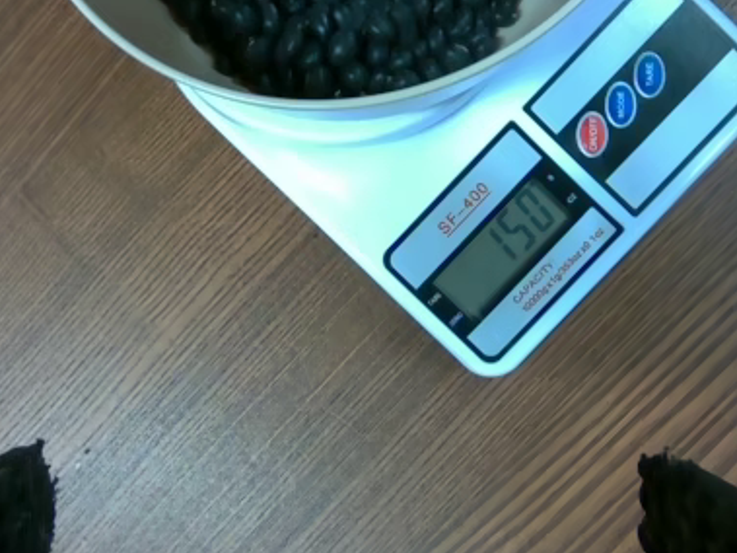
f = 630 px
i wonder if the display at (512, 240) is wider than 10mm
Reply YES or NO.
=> YES
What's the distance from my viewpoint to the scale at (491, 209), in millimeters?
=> I'd say 222mm.
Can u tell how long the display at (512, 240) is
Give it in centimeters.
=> It measures roughly 5cm.
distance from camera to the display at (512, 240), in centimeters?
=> It's roughly 22cm from the lens.
